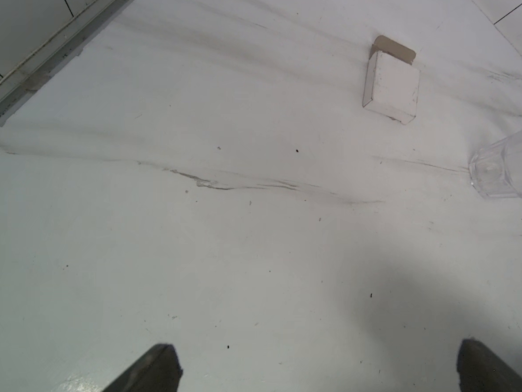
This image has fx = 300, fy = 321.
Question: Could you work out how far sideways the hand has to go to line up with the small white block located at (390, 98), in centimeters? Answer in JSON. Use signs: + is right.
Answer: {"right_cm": 9.6}

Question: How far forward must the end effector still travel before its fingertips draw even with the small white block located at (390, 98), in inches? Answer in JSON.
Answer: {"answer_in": 11.1}

